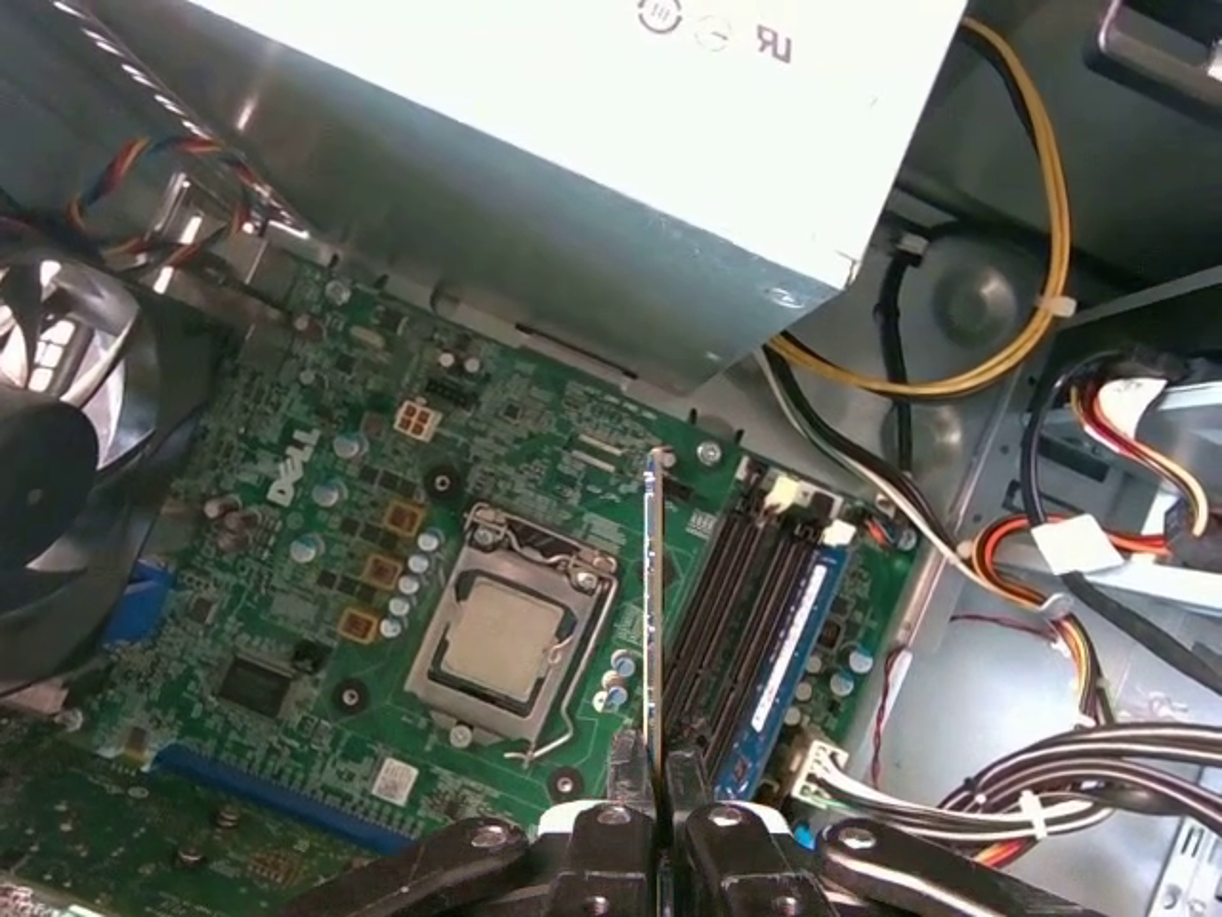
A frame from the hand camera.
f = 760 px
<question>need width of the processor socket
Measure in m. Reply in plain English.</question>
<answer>Approximately 0.051 m.</answer>
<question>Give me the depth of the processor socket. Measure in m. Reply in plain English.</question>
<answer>I'd say 0.242 m.</answer>
